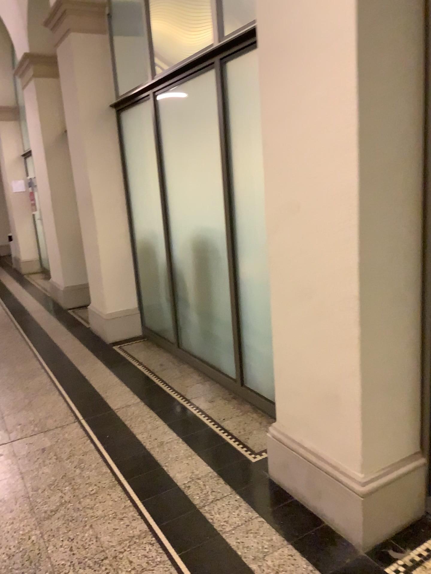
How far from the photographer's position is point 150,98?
3711 mm

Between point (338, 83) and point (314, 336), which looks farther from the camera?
point (314, 336)

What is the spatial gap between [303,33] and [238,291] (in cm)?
166

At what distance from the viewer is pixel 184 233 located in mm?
3609

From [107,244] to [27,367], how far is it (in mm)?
1327

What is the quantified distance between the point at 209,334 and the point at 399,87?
223cm

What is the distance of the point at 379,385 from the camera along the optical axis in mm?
1850

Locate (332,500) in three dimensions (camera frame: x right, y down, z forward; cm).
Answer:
(48, 90, 196)

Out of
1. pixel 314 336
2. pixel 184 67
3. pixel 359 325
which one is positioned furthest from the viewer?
pixel 184 67

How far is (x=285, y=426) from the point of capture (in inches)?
87.8

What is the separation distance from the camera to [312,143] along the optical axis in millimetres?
1763

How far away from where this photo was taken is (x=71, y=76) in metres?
4.19

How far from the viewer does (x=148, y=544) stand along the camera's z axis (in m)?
1.97

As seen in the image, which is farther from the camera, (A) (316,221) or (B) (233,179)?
(B) (233,179)

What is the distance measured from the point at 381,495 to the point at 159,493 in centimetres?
102

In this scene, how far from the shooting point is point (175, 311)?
4.04m

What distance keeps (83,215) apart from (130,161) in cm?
67

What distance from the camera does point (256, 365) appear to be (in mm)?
2992

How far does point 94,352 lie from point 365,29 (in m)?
3.56

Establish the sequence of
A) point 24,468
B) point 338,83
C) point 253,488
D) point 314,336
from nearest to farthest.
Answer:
point 338,83
point 314,336
point 253,488
point 24,468

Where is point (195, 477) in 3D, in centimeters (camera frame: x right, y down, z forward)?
(-10, 99, 239)

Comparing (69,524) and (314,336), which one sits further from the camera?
(69,524)

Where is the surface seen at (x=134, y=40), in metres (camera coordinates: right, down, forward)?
(-0.72, -2.18, 4.32)
